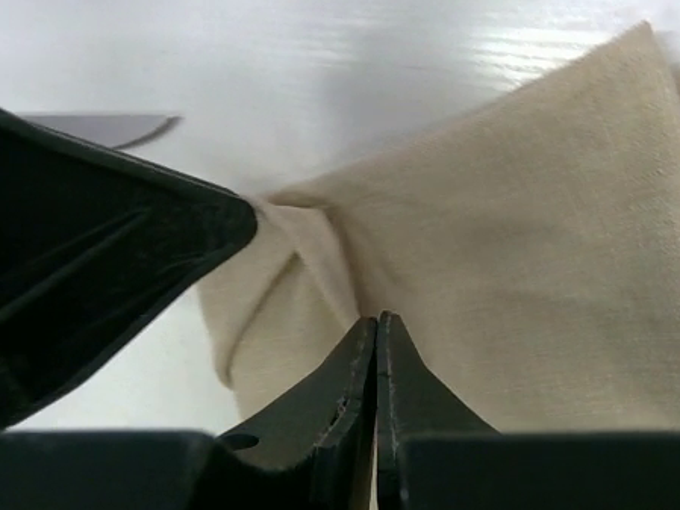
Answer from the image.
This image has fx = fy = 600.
### Point [44, 23] is how far from the camera? Roughly is fine.
27 centimeters.

### How much distance separates the camera from point [479, 262]? Roughly is fine.
18 centimeters.

### how far is it point [182, 324] to point [44, 23]
Roughly is fine.
14 centimeters.

### Please verify whether the lens is less than 37 centimeters from point [129, 111].
Yes.

### For this image, determine the depth of point [653, 486]. Roughly is fine.
3 centimeters.

### Farther one, point [182, 324] or point [447, 58]?
Point [182, 324].

### What's the distance from my viewpoint to point [211, 80]? Roughly is fine.
22 centimeters.

